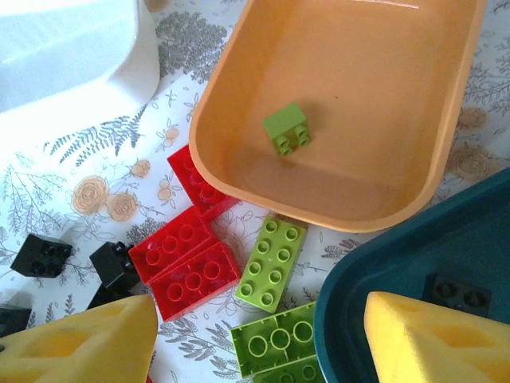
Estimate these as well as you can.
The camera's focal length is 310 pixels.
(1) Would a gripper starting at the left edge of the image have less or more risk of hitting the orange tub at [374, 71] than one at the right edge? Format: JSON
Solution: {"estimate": "less"}
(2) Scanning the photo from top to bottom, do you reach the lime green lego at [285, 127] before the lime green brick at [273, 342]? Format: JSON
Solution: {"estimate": "yes"}
